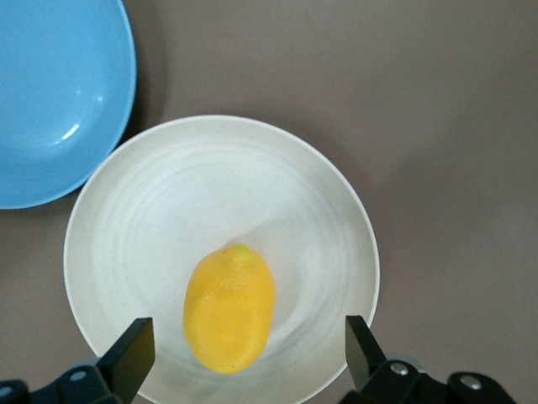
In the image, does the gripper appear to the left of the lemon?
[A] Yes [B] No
B

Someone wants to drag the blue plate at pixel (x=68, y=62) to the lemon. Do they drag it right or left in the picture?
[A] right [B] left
A

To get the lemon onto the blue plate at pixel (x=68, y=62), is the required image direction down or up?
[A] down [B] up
B

